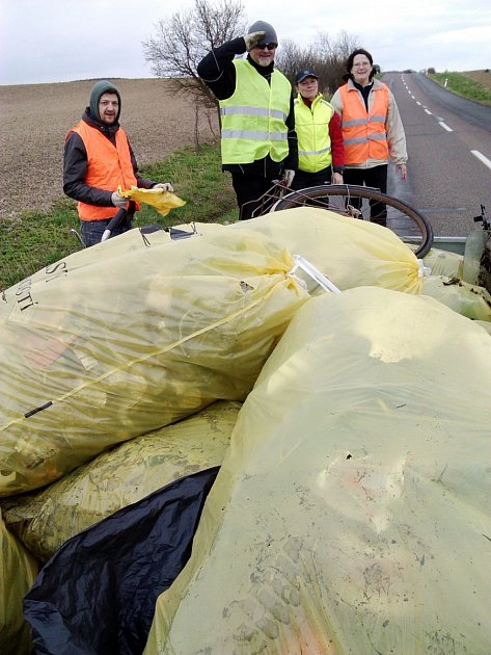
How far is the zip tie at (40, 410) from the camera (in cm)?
140.3
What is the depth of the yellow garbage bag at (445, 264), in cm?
301.4
